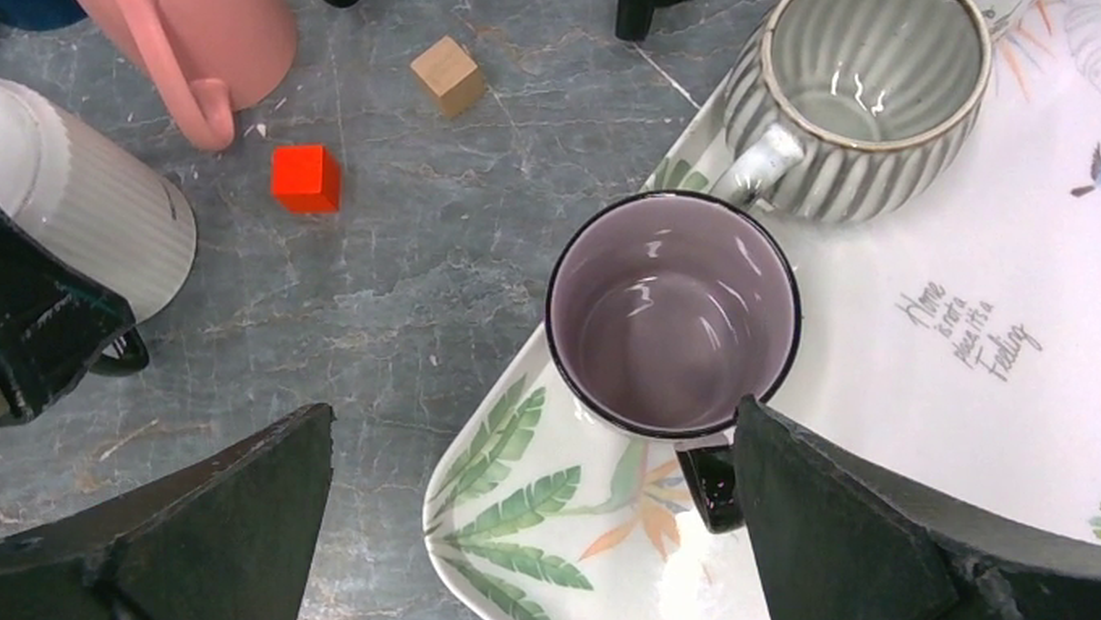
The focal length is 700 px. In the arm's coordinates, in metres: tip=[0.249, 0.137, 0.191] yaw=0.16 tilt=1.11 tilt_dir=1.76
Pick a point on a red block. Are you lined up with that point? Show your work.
Red block: pixel (306, 175)
Going straight down, the gripper lands at: (561, 460)
Gap right in the picture ≈ -0.120 m
Gap up in the picture ≈ 0.135 m
Picture right, in the arm's axes = (cos(yaw), sin(yaw)) = (cos(0.16), sin(0.16)) = (0.987, 0.159)
Picture up, in the arm's axes = (-sin(yaw), cos(yaw)) = (-0.159, 0.987)
Move = gap right × picture right + gap up × picture up = -0.120 × (0.987, 0.159) + 0.135 × (-0.159, 0.987) = (-0.140, 0.114) m
Target = tip + move = (0.249, 0.137) + (-0.140, 0.114) = (0.109, 0.251) m
Length of the move = √((-0.140)² + 0.114²) = 0.181 m
Lined up (within 0.02 m)? 0.181 ≥ 0.02, so no
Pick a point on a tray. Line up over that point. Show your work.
Tray: pixel (1012, 365)
Going straight down, the gripper lands at: (561, 460)
Gap right in the picture ≈ 0.206 m
Gap up in the picture ≈ 0.041 m
Picture right, in the arm's axes = (cos(yaw), sin(yaw)) = (cos(0.16), sin(0.16)) = (0.987, 0.159)
Picture up, in the arm's axes = (-sin(yaw), cos(yaw)) = (-0.159, 0.987)
Move = gap right × picture right + gap up × picture up = 0.206 × (0.987, 0.159) + 0.041 × (-0.159, 0.987) = (0.197, 0.073) m
Target = tip + move = (0.249, 0.137) + (0.197, 0.073) = (0.446, 0.210) m
Length of the move = √(0.197² + 0.073²) = 0.210 m
Lined up before the move (within 0.02 m)? 0.210 ≥ 0.02, so no
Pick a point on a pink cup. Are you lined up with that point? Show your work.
Pink cup: pixel (187, 5)
Going straight down, the gripper lands at: (561, 460)
Gap right in the picture ≈ -0.160 m
Gap up in the picture ≈ 0.195 m
Picture right, in the arm's axes = (cos(yaw), sin(yaw)) = (cos(0.16), sin(0.16)) = (0.987, 0.159)
Picture up, in the arm's axes = (-sin(yaw), cos(yaw)) = (-0.159, 0.987)
Move = gap right × picture right + gap up × picture up = -0.160 × (0.987, 0.159) + 0.195 × (-0.159, 0.987) = (-0.189, 0.167) m
Target = tip + move = (0.249, 0.137) + (-0.189, 0.167) = (0.060, 0.304) m
Length of the move = √((-0.189)² + 0.167²) = 0.252 m
Lined up (within 0.02 m)? 0.252 ≥ 0.02, so no
